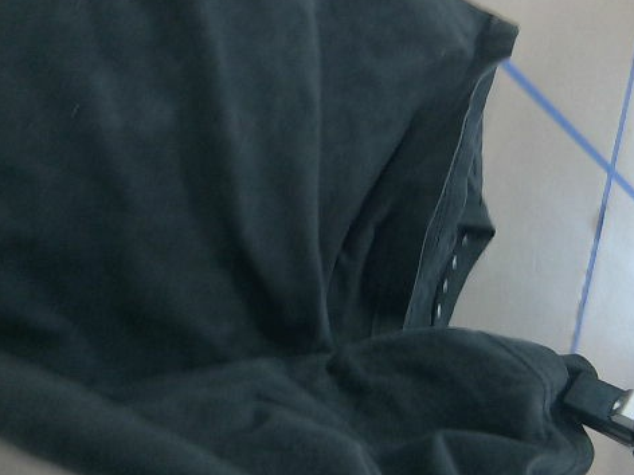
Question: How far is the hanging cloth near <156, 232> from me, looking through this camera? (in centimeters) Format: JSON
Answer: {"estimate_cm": 31.1}

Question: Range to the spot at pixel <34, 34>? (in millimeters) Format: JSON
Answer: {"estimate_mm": 278}

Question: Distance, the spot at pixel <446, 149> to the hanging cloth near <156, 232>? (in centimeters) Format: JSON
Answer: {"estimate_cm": 21.6}

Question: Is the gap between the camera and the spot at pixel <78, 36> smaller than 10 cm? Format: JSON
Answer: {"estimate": false}

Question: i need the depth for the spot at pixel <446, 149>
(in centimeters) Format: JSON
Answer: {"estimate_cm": 43.3}

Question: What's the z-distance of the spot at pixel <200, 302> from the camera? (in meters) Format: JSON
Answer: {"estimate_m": 0.325}

